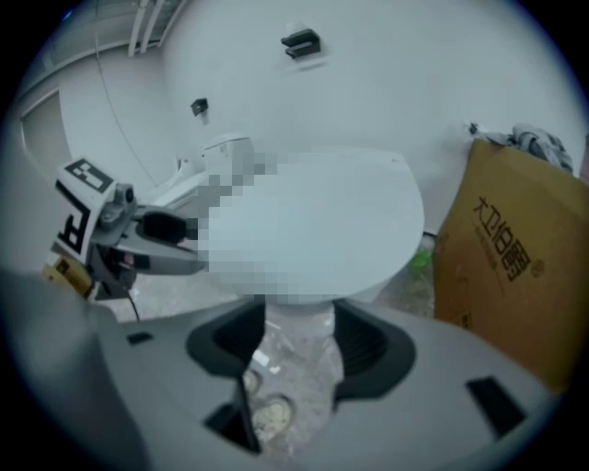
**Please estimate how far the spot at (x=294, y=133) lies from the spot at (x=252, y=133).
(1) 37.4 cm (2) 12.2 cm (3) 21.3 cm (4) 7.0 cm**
(1) 37.4 cm

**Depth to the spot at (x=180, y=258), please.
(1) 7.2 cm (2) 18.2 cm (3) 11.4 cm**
(3) 11.4 cm

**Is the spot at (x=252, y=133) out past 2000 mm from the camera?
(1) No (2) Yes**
(1) No

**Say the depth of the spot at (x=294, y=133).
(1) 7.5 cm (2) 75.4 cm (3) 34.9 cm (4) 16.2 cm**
(2) 75.4 cm

